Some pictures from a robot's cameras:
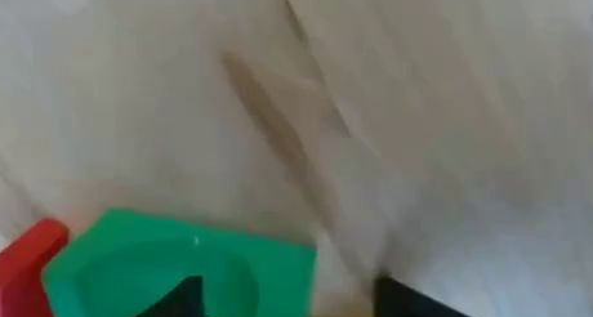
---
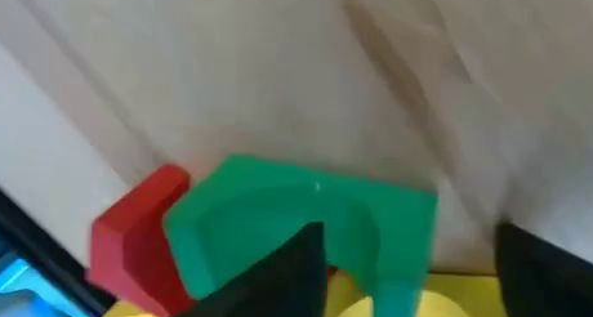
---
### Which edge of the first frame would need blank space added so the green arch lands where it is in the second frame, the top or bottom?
bottom

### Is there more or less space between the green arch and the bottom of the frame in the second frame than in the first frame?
more

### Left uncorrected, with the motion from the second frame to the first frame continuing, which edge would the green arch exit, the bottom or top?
bottom

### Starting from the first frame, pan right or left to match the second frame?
left

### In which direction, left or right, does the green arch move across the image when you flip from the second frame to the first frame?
left

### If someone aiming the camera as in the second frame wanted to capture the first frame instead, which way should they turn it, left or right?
right

